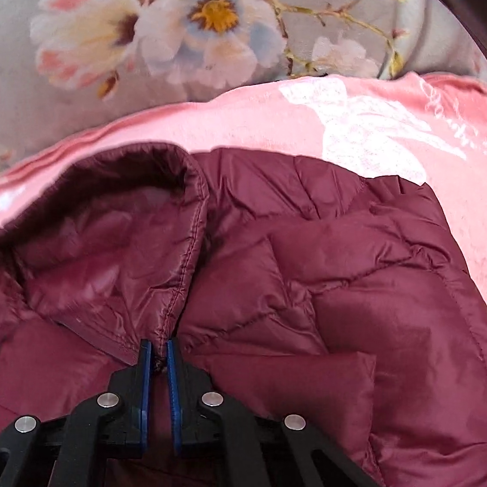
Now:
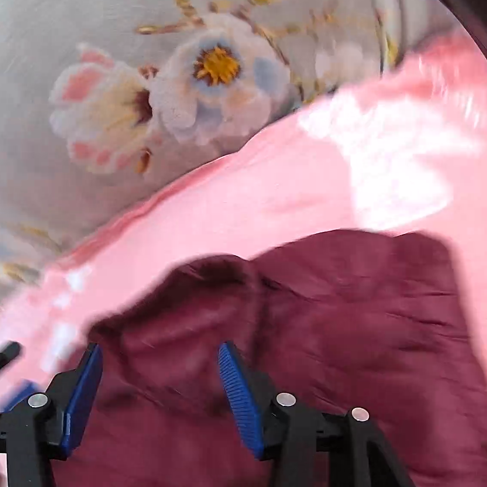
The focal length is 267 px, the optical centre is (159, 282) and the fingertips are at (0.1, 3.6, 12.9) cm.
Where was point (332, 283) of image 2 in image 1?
[292, 202]
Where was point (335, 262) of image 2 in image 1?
[297, 181]
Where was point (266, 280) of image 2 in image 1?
[212, 185]
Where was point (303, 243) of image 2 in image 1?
[260, 155]
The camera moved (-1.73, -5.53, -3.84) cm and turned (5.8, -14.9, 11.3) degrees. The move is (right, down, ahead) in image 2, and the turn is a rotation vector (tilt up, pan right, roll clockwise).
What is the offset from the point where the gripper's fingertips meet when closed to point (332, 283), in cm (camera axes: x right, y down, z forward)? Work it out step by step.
Match in image 1: (292, 202)
Lens distortion: too large to triangulate
Depth by eye ≈ 16.9 cm
Right of the camera ≈ 12.9 cm
Down from the camera ≈ 0.0 cm
From the fingertips = (right, down, depth) − fingertips = (12.9, 0.0, 16.9) − (0.1, 3.6, 12.9) = (12.8, -3.6, 4.0) cm
Is that point where the fingertips would close? no
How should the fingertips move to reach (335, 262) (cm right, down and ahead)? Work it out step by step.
Match in image 1: (297, 181)
Lens distortion: too large to triangulate
Depth by eye ≈ 17.3 cm
Right of the camera ≈ 13.6 cm
Down from the camera ≈ -1.6 cm
From the fingertips = (right, down, depth) − fingertips = (13.6, -1.6, 17.3) − (0.1, 3.6, 12.9) = (13.5, -5.2, 4.4) cm
Is that point where the fingertips would close? no
